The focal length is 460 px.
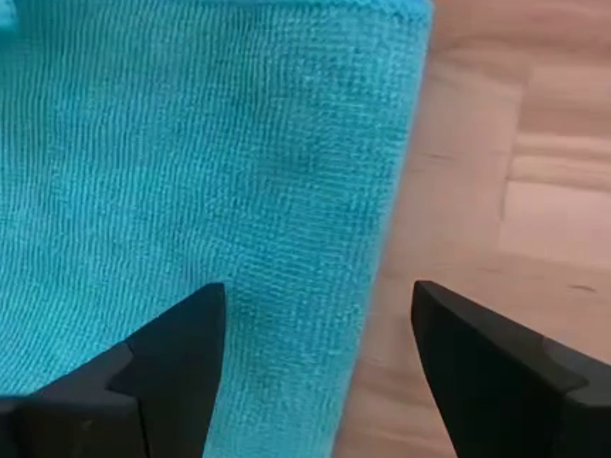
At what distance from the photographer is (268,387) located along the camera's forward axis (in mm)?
122

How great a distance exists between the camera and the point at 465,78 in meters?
0.113

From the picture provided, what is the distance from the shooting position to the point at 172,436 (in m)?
0.068

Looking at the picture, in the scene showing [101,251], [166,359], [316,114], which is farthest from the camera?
[101,251]

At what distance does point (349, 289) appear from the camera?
0.114m

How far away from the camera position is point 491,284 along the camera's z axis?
116 mm

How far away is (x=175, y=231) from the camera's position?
12.5 centimetres

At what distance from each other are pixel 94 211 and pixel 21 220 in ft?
0.087

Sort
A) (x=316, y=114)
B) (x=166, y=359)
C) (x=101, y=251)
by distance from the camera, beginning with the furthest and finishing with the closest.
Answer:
(x=101, y=251) > (x=316, y=114) > (x=166, y=359)

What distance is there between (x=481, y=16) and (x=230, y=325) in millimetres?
99

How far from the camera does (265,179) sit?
0.383 ft

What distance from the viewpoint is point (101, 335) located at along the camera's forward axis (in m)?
0.133

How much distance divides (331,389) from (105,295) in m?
0.070

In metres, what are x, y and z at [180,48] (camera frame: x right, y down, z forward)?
(-0.033, -0.048, 0.120)

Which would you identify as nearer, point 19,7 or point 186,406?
point 186,406

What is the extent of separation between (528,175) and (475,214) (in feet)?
0.049

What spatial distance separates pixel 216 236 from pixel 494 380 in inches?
2.96

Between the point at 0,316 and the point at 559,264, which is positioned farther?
the point at 0,316

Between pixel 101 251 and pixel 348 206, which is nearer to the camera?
pixel 348 206

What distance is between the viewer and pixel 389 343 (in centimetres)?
12.4

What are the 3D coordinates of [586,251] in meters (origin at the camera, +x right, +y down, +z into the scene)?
(0.066, 0.005, 0.110)

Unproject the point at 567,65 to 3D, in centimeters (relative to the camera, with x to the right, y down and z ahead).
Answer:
(6.0, -3.7, 10.7)

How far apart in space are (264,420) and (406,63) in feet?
0.318
